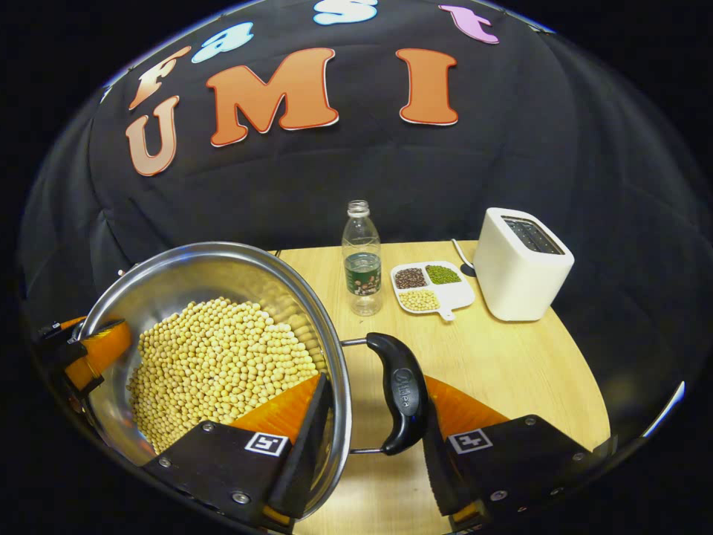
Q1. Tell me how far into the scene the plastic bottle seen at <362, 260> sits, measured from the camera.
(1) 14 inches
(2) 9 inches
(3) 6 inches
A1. 1

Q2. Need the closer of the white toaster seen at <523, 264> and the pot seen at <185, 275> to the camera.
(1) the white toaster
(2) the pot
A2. 2

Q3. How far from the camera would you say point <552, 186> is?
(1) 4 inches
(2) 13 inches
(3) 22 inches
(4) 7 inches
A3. 3

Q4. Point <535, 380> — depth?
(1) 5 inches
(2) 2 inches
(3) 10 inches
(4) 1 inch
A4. 3

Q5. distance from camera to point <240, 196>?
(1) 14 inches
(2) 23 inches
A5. 2

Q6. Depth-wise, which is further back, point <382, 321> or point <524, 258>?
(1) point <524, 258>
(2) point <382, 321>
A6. 2

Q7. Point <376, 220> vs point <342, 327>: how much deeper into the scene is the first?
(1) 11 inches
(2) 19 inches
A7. 1

